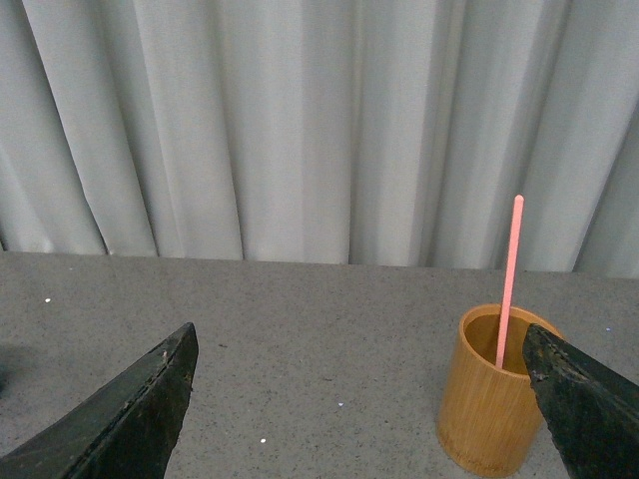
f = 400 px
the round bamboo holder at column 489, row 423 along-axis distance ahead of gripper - 0.124 m
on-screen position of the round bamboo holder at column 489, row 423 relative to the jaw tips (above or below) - Below
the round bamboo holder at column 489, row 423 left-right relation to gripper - Right
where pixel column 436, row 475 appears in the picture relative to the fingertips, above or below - Below
